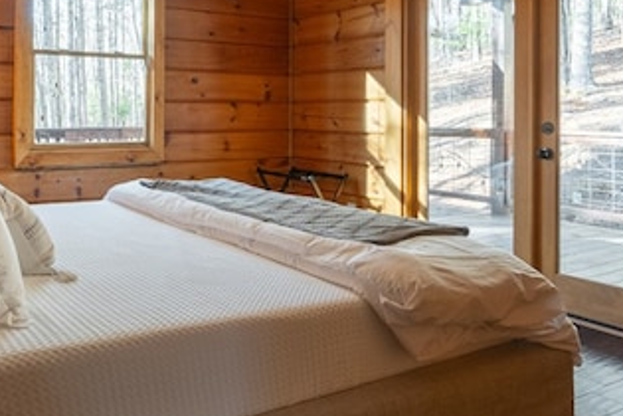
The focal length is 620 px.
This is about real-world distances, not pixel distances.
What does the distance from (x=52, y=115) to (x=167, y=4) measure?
112 centimetres

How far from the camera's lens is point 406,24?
4.01 meters

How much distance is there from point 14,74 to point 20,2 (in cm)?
44

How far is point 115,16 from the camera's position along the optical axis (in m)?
3.90

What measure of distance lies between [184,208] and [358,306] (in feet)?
3.28

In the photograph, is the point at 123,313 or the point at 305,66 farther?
the point at 305,66

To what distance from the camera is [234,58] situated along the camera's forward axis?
4.48 m

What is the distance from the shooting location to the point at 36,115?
3615mm

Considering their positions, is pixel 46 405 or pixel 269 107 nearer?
pixel 46 405

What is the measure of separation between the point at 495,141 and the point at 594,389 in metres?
1.50

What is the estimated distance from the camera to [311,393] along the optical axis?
4.99 ft

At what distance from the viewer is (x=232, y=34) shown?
4445 mm

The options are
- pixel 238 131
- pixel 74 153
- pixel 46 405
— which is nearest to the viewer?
pixel 46 405

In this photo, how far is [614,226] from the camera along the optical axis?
329 cm

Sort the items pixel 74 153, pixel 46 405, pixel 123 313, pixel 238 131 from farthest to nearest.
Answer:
pixel 238 131 > pixel 74 153 > pixel 123 313 > pixel 46 405

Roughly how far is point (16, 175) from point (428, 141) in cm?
258

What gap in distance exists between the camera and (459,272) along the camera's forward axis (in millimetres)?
1713

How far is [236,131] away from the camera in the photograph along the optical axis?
4565 millimetres

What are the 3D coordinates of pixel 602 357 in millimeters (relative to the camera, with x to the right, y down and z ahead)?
(1173, 600, 2955)

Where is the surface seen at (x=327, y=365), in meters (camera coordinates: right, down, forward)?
(0.02, 0.36, 1.55)

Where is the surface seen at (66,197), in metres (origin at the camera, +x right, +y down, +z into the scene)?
(-1.57, -0.06, 3.76)

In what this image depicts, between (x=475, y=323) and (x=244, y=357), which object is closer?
(x=244, y=357)

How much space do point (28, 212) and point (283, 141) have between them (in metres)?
3.40
